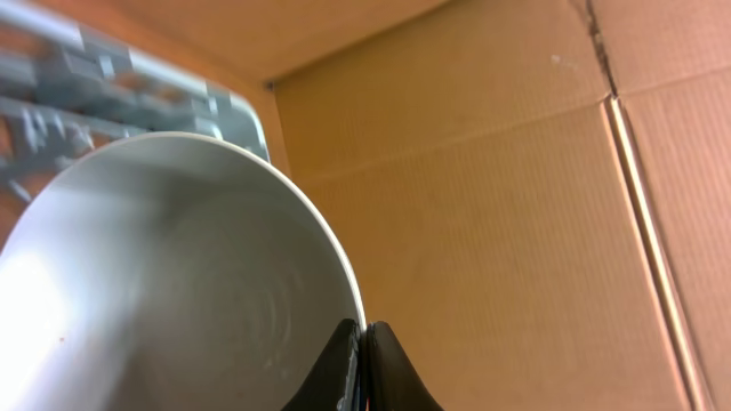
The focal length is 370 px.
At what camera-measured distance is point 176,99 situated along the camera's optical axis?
0.289 m

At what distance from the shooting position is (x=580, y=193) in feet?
1.441

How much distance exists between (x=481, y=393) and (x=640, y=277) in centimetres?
23.5

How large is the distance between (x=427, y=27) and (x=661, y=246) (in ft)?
1.267

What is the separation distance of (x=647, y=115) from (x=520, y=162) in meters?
0.142

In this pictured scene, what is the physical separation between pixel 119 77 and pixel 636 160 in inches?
19.98

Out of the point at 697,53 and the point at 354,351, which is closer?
the point at 354,351

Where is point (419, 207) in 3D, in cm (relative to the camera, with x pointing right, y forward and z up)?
(7.8, 50.6, -0.5)

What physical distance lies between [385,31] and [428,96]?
114mm

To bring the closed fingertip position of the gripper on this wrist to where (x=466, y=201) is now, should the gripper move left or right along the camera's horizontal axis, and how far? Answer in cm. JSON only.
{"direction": "right", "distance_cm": 13.6}

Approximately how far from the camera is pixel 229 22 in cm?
42.8

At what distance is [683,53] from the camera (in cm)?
40.4

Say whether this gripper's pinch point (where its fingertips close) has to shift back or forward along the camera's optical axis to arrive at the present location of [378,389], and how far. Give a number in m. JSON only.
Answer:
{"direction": "back", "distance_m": 0.033}

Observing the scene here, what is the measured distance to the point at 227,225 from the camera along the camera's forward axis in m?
0.140

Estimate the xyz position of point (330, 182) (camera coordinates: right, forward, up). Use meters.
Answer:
(-0.047, 0.551, 0.032)

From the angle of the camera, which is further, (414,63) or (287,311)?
(414,63)

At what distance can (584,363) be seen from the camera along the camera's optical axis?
0.435 m

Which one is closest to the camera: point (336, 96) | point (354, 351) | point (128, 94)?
point (354, 351)

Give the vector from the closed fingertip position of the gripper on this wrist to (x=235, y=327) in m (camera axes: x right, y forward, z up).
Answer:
(-0.050, 0.051, -0.014)

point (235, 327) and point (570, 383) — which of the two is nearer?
point (235, 327)

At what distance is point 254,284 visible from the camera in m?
0.143

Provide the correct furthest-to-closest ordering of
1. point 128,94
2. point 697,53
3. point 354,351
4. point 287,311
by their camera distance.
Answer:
point 697,53
point 128,94
point 287,311
point 354,351

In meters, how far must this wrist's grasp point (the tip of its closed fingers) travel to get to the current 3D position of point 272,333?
0.060

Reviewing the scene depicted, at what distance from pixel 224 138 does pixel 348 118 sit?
22.6cm

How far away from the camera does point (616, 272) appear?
425 millimetres

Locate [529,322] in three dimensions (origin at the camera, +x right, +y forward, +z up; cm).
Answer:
(20.7, 45.7, -14.7)

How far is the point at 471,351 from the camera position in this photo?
1.575 feet
